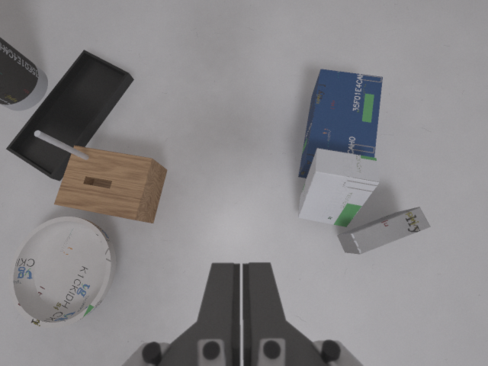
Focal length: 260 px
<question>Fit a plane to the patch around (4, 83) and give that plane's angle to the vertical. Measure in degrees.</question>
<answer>0 deg</answer>
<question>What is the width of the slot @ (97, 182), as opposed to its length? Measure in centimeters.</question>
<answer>0.8 cm</answer>
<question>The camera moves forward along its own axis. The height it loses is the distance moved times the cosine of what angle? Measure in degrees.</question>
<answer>14 deg</answer>
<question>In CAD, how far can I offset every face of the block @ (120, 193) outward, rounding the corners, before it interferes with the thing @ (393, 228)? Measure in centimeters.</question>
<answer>19.1 cm</answer>
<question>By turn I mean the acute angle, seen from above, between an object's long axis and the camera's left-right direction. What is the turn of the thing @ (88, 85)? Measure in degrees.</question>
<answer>60 deg</answer>
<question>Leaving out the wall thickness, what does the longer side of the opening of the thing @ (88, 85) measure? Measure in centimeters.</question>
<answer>14.3 cm</answer>
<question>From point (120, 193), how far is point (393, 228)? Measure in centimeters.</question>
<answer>24.7 cm</answer>
